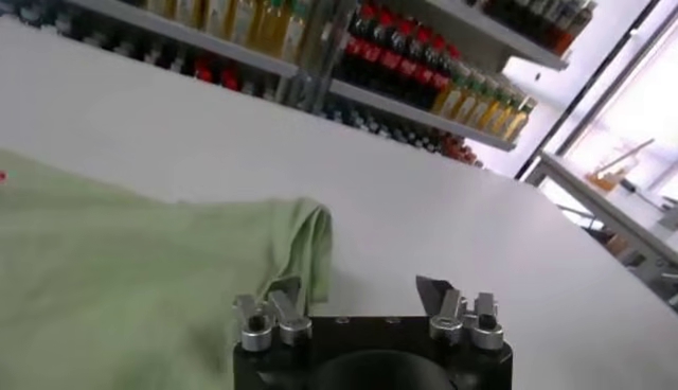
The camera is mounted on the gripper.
- What's the camera depth reading for point (185, 57)? In millimeters, please.
= 1132
- What's the depth to point (11, 112)? In millimeters, please.
= 326
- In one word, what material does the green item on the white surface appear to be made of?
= Fabric
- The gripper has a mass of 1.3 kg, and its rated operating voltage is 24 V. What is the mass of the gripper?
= The mass of the gripper is 1.3 kg.
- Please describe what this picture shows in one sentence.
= A black gripper is positioned over a white surface on which a green cloth lies, with shelves of bottled drinks in the background.
